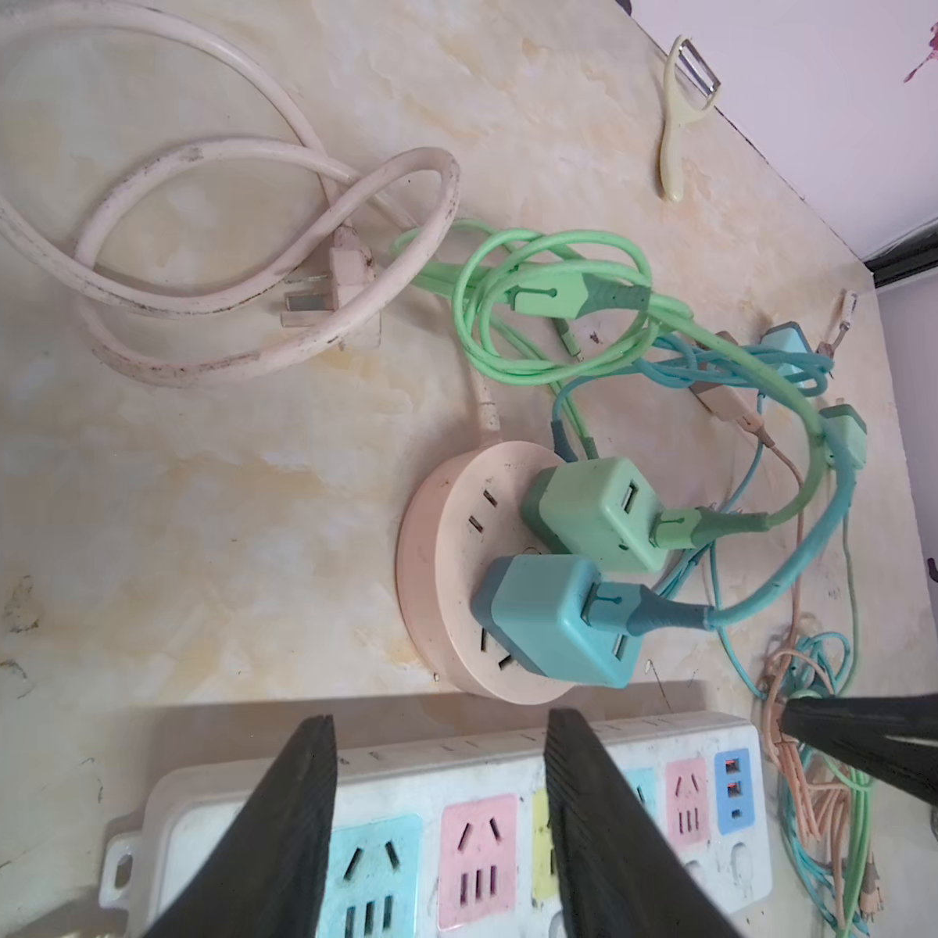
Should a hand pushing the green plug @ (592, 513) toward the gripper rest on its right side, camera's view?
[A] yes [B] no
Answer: A
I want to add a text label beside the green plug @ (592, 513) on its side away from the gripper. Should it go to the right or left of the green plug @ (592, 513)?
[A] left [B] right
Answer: B
